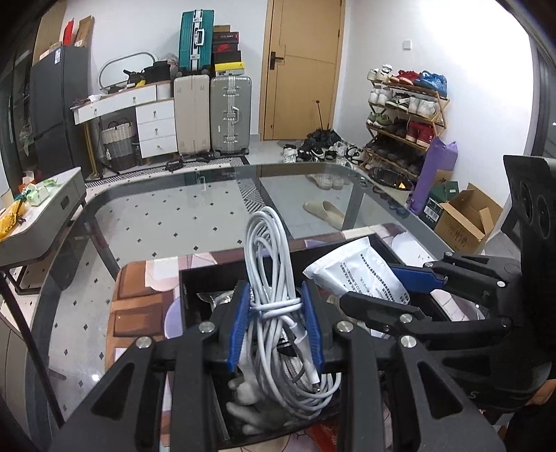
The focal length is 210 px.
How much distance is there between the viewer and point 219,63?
1.347m

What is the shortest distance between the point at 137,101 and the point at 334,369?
1968 mm

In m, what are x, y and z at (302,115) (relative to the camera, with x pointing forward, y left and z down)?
(2.237, -0.296, -1.352)

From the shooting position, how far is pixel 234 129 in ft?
5.433

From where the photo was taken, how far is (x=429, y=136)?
3.504ft

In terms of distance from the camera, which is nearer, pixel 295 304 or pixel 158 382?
pixel 158 382

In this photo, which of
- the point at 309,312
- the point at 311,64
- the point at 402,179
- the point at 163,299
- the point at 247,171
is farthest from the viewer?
the point at 311,64

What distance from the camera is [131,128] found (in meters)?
1.387

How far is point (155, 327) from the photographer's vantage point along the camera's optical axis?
16.7 cm

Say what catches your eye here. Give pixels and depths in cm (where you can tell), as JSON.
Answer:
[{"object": "plush toy", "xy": [243, 407]}, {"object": "coiled white charging cable", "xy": [275, 299]}, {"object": "black open-topped rectangular box", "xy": [209, 275], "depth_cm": 14.6}, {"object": "rounded glass-topped table", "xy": [156, 216]}]

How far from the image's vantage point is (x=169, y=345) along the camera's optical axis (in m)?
0.068

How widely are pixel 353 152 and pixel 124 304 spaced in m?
2.126

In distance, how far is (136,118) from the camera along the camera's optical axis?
4.329ft

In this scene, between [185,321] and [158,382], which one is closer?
[158,382]

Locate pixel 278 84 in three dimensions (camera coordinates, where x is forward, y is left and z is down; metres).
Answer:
(1.923, -0.010, -1.593)

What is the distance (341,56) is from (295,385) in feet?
9.420

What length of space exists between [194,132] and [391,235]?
177.0cm

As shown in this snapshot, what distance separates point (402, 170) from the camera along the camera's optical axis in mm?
1337
